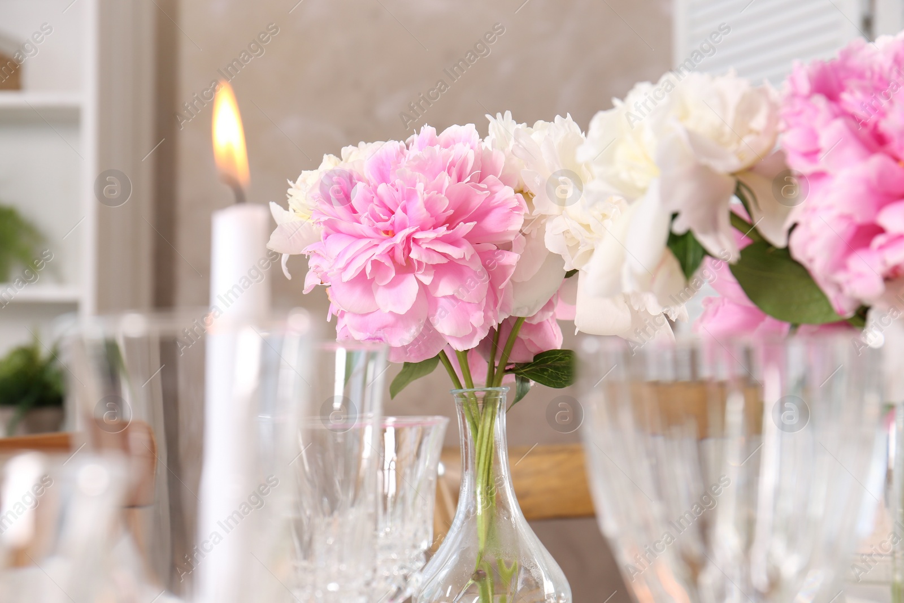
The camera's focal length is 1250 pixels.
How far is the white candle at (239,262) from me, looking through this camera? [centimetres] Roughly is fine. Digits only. 46
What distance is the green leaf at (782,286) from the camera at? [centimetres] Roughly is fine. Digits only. 55
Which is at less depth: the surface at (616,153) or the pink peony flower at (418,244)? surface at (616,153)
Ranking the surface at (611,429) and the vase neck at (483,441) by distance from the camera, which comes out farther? vase neck at (483,441)
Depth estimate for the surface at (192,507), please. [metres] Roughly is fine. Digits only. 0.45
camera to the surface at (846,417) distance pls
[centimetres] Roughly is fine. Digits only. 48
